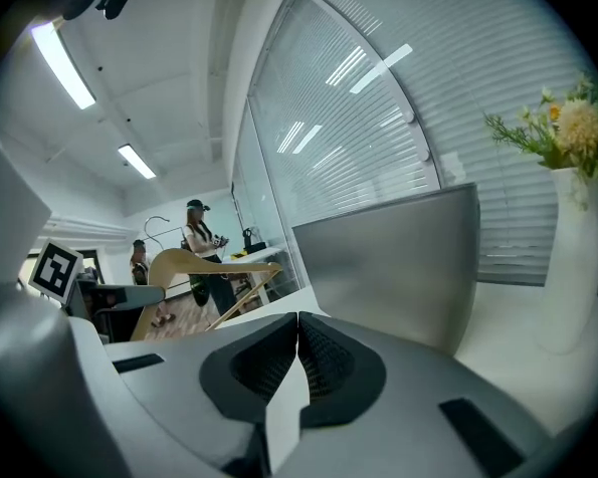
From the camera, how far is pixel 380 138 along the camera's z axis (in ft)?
1.273

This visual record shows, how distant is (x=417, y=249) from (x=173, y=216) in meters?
4.630

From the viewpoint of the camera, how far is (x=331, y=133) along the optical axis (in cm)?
54.5

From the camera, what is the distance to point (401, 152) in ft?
1.152

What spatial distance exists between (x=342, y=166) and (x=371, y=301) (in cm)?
53.2

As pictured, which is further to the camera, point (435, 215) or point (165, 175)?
point (165, 175)

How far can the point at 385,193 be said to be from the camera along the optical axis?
0.445 metres

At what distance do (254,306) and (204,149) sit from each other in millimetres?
3939

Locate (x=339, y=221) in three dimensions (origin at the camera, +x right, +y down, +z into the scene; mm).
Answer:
(60, -26, 220)

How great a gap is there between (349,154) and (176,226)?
4306mm

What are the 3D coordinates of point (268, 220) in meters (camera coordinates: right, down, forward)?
(-0.327, -0.201, 1.612)

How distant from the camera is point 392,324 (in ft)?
0.608

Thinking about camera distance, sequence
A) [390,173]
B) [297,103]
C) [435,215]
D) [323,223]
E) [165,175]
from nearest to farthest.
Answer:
[435,215] → [323,223] → [390,173] → [297,103] → [165,175]

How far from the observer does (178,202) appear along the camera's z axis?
3351 millimetres

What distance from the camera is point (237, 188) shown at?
3.005m

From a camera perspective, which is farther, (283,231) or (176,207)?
(176,207)

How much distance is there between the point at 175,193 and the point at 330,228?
15.577 feet

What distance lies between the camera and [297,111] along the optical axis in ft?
2.181

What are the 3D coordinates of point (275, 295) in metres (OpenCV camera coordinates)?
(-0.354, 0.875, 2.244)

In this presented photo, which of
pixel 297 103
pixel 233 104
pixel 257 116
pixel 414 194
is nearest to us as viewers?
pixel 414 194

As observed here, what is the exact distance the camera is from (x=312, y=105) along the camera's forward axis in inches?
22.34

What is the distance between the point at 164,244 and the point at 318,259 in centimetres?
428.1

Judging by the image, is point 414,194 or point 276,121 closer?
point 414,194
